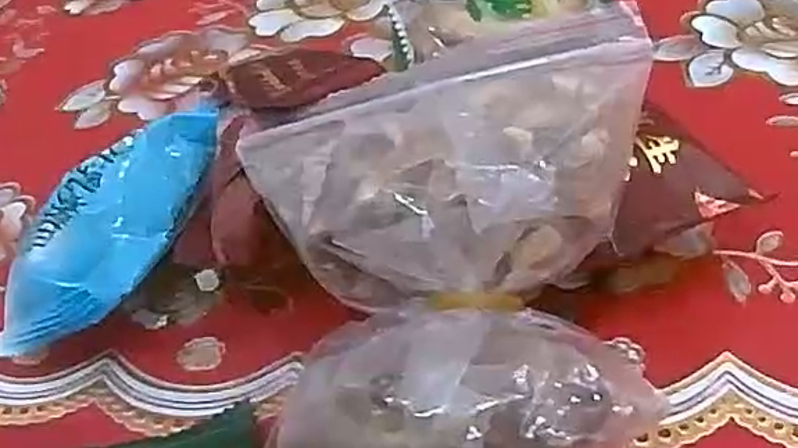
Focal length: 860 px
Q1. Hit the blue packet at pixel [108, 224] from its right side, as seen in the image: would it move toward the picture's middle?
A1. No.

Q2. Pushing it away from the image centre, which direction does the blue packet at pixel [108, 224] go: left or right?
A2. Left.

